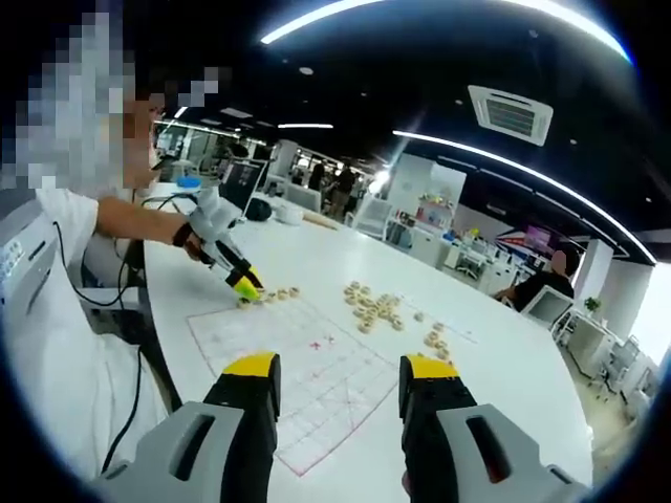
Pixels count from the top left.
| the chessboard sheet at (304,367) z distance from camera | 0.3m. |
| the surface at (193,149) z distance from camera | 4.4m. |
| the surface at (193,216) z distance from camera | 0.3m. |
